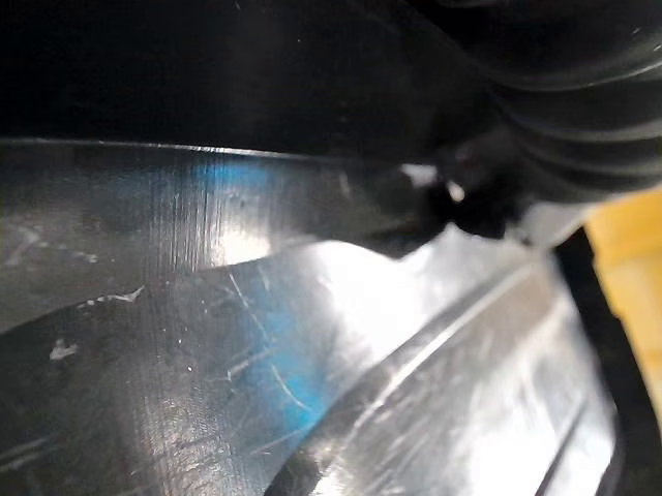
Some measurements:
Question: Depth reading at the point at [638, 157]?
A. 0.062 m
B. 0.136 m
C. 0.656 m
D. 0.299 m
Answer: A

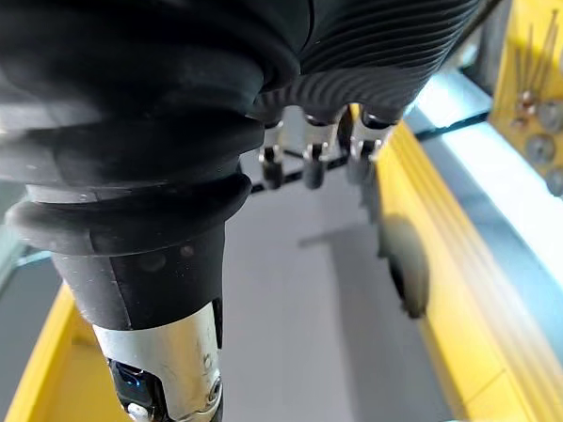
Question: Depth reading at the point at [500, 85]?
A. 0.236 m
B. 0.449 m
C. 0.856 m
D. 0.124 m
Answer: C

